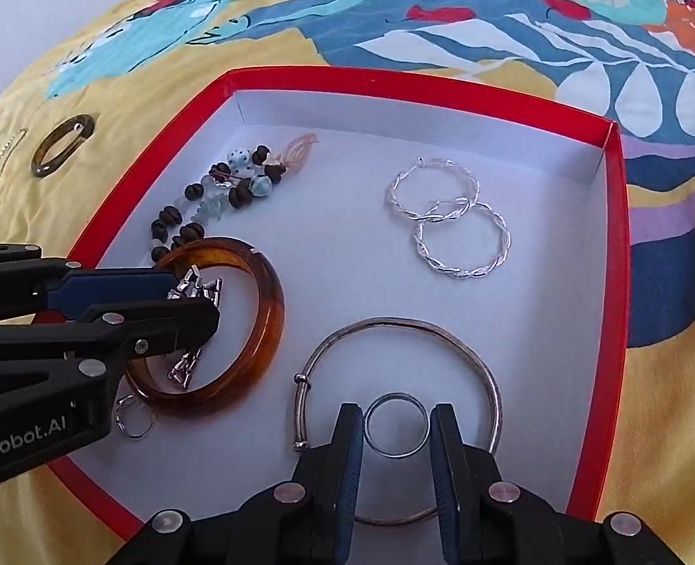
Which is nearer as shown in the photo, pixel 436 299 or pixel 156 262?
pixel 436 299

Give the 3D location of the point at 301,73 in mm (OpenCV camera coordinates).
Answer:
(-26, -108, 188)

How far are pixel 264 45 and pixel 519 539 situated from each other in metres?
0.36

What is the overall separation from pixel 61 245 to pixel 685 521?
325 mm

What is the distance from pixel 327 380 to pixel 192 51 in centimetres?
36.4

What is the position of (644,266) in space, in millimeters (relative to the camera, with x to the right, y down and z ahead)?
(120, -9, 132)

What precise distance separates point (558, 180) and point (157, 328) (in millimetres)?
173

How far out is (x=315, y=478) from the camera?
83 mm

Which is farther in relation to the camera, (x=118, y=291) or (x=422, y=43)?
(x=422, y=43)

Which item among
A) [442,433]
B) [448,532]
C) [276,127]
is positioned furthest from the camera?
[276,127]

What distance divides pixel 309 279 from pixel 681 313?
0.15 m

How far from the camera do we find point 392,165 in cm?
18.3

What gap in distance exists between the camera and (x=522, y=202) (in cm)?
15.9

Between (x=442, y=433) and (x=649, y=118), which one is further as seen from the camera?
(x=649, y=118)

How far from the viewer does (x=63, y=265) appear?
4.90 inches

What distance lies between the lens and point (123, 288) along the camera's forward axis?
13.7 centimetres

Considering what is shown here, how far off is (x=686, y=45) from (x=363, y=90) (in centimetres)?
35.0

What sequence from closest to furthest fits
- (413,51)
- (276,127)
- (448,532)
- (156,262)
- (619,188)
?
1. (448,532)
2. (619,188)
3. (156,262)
4. (276,127)
5. (413,51)

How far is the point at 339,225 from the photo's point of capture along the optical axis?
168mm

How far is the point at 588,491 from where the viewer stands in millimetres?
75

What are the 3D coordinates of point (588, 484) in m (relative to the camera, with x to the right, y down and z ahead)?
(0.058, 0.049, 0.076)

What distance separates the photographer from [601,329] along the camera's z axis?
102mm

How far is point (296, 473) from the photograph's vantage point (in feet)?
0.28
